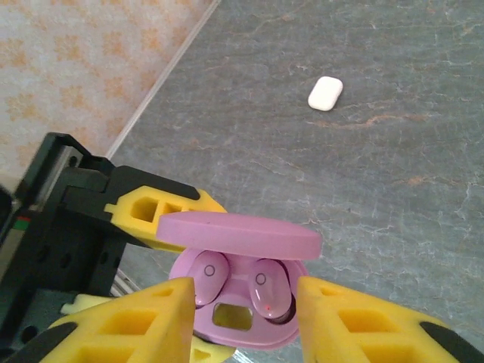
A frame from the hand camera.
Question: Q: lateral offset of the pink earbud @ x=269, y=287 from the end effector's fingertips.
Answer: It comes to 0.9 cm right.

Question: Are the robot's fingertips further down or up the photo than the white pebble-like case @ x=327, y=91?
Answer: In the photo, the robot's fingertips appear further down.

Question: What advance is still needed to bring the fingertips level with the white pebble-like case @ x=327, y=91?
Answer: About 42.8 cm, forward only.

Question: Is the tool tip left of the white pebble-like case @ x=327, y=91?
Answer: yes

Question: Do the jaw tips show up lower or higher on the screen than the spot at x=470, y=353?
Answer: The jaw tips are higher in the picture.

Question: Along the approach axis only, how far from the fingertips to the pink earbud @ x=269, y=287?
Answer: Close to 1.1 cm.

